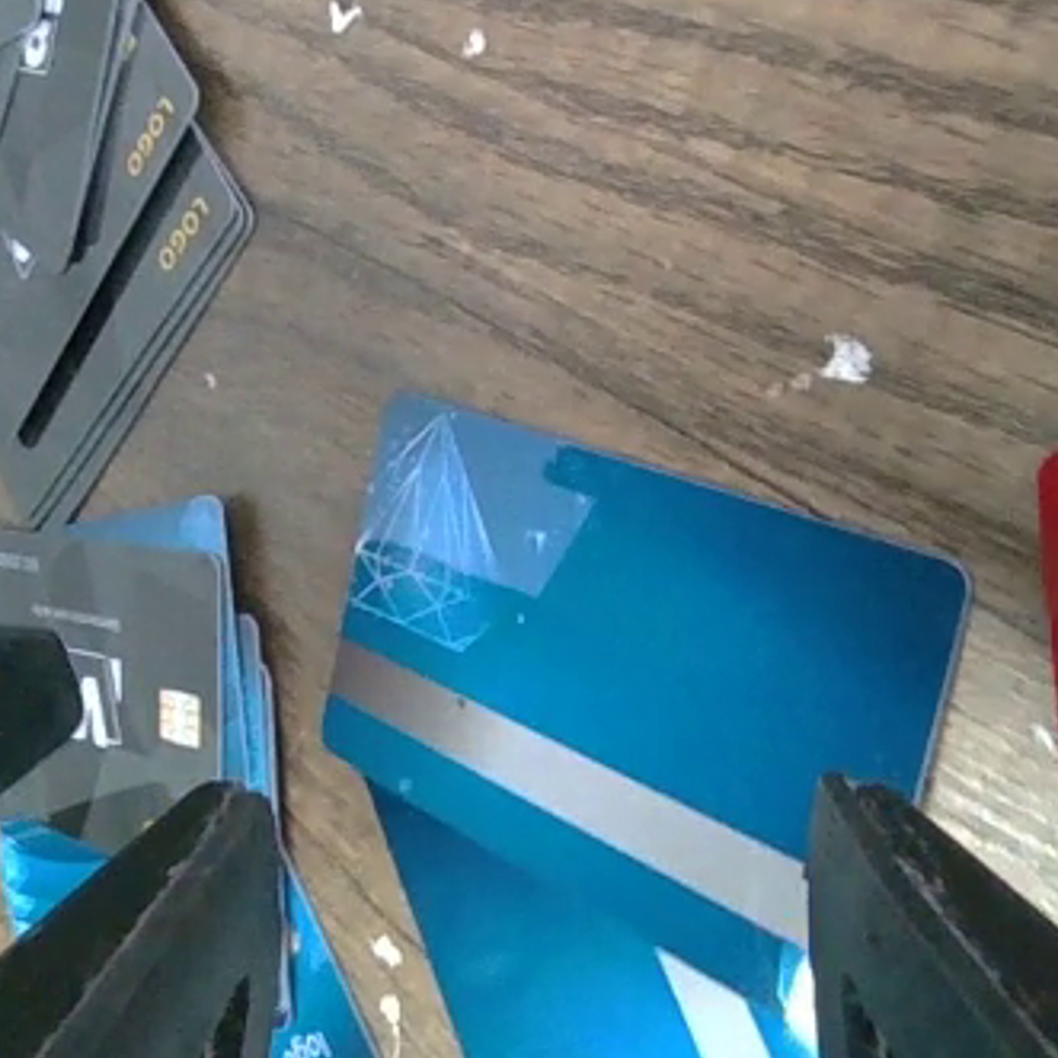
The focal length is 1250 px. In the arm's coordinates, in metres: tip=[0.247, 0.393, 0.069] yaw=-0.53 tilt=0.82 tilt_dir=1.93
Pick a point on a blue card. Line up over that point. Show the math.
Blue card: pixel (608, 663)
Going straight down, the gripper lands at: (839, 743)
Offset right in the picture ~ -0.029 m
Offset up in the picture ~ 0.005 m
Picture right, in the arm's axes = (cos(yaw), sin(yaw)) = (cos(-0.53), sin(-0.53)) = (0.863, -0.506)
Picture up, in the arm's axes = (-sin(yaw), cos(yaw)) = (0.506, 0.863)
Move = offset right * picture right + offset up * picture up = -0.029 * (0.863, -0.506) + 0.005 * (0.506, 0.863) = (-0.022, 0.019) m
Target = tip + move = (0.247, 0.393) + (-0.022, 0.019) = (0.225, 0.412) m
Length of the move = sqrt((-0.022)**2 + 0.019**2) = 0.029 m
Lined up to begin with (within 0.02 m)? 0.029 >= 0.02, so no
